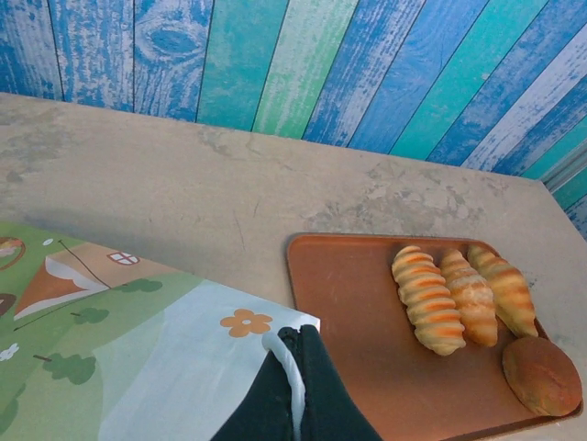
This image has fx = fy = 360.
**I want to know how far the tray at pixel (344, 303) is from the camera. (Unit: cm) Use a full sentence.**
As far as I can tell, the tray at pixel (344, 303) is 45.0 centimeters from the camera.

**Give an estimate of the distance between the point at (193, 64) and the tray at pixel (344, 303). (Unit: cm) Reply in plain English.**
Straight-line distance, the point at (193, 64) to the tray at pixel (344, 303): 39.7 centimeters.

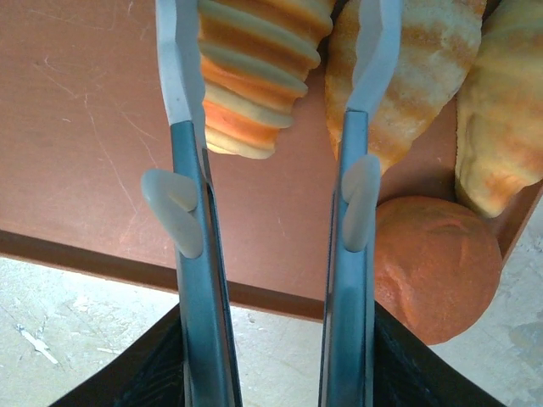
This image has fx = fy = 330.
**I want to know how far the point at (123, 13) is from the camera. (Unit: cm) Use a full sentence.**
As far as I can tell, the point at (123, 13) is 16.6 centimeters from the camera.

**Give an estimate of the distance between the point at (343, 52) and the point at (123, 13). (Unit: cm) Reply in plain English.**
Straight-line distance, the point at (343, 52) to the point at (123, 13): 11.2 centimeters.

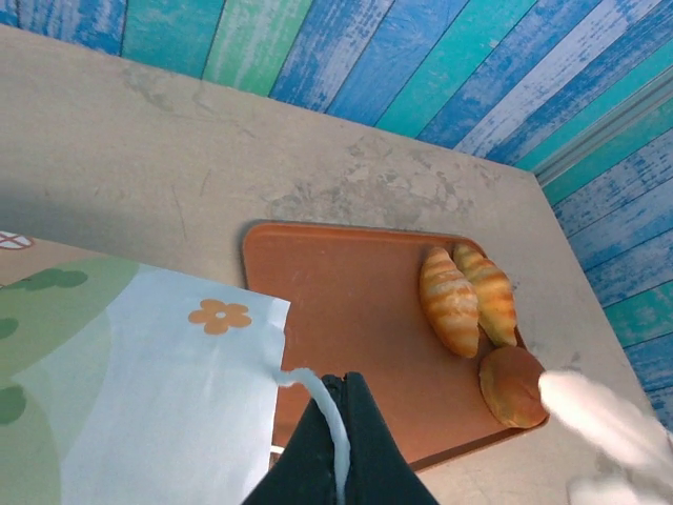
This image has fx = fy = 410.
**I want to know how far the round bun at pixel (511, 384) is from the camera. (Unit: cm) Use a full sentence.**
As far as I can tell, the round bun at pixel (511, 384) is 46.5 centimeters from the camera.

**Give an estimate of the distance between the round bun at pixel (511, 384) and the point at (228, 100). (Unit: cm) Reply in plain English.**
Straight-line distance, the round bun at pixel (511, 384) to the point at (228, 100): 48.3 centimeters.

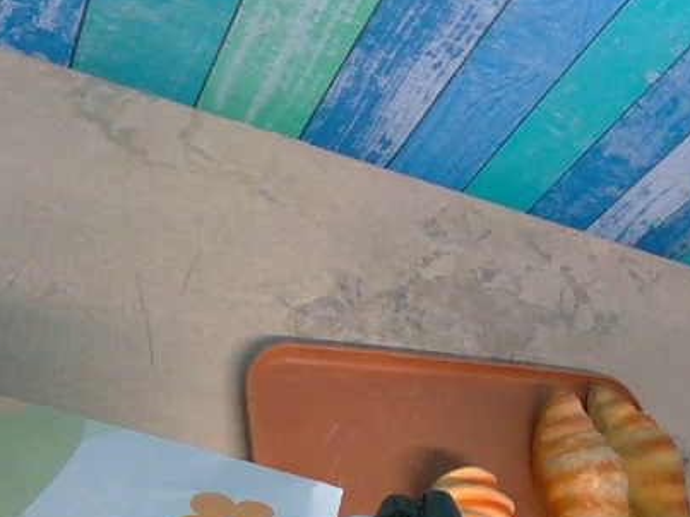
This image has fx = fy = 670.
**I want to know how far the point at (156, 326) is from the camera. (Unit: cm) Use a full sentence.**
As far as I can tell, the point at (156, 326) is 41.4 centimeters from the camera.

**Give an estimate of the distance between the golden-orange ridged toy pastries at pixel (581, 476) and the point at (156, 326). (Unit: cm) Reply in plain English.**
Straight-line distance, the golden-orange ridged toy pastries at pixel (581, 476) to the point at (156, 326): 30.3 centimeters.

